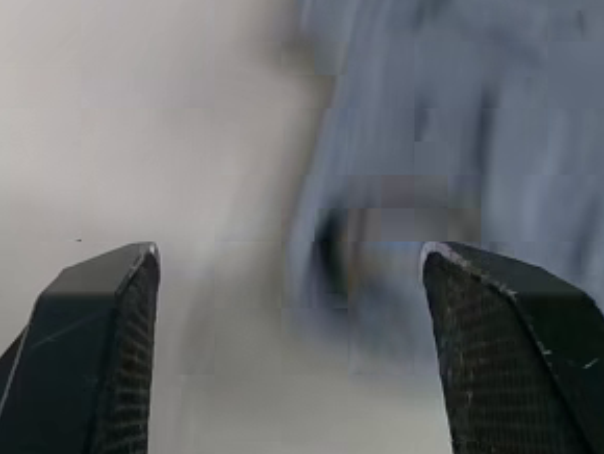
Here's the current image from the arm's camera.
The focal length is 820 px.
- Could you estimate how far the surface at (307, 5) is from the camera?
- It's about 9.2 inches away.
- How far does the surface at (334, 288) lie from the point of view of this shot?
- Looks like 7.7 inches.
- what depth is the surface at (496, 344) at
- I'd say 3.1 inches.
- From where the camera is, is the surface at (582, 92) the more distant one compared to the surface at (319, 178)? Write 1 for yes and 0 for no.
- 1
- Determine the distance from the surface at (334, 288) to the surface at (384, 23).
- Close to 3.8 inches.
